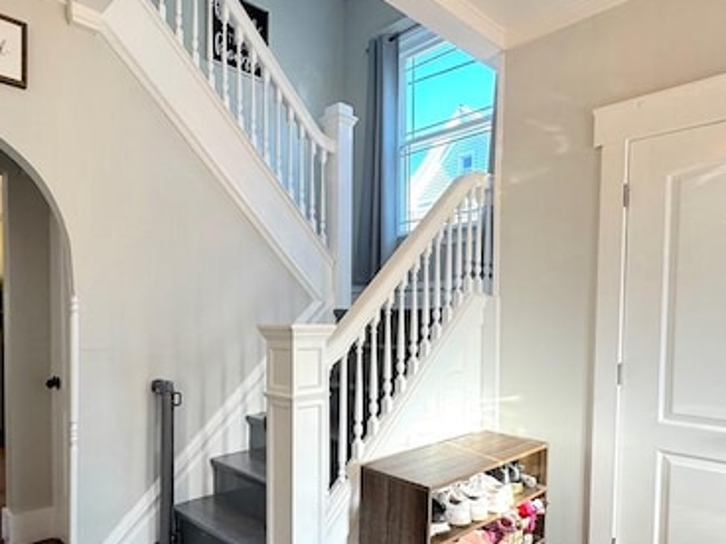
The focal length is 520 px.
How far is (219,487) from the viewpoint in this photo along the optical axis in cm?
245

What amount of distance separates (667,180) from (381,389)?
142cm

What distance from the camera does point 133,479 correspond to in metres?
2.16

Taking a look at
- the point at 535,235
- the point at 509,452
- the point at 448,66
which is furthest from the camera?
the point at 448,66

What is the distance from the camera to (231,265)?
2671mm

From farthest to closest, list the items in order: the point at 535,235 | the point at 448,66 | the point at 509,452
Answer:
the point at 448,66 → the point at 535,235 → the point at 509,452

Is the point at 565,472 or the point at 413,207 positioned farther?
the point at 413,207

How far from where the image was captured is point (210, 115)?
2.64 m

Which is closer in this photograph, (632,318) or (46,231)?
(632,318)

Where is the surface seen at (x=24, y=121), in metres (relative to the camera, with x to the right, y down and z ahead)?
(-1.34, -0.59, 1.94)

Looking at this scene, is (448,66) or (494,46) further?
(448,66)

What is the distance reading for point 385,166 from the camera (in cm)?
423

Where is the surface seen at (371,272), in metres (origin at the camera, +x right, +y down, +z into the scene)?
(0.03, 0.03, 4.14)

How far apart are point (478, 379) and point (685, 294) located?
91cm

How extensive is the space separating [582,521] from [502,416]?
562 millimetres

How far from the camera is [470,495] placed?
80.7 inches

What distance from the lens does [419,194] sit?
167 inches

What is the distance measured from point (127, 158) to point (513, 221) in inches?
72.9

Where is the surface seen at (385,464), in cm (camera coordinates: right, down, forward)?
(8, 77, 202)

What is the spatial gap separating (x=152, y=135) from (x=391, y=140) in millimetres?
2217

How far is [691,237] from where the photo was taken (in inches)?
88.8

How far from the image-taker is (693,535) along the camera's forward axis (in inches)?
84.0

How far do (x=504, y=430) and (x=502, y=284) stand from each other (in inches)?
28.7
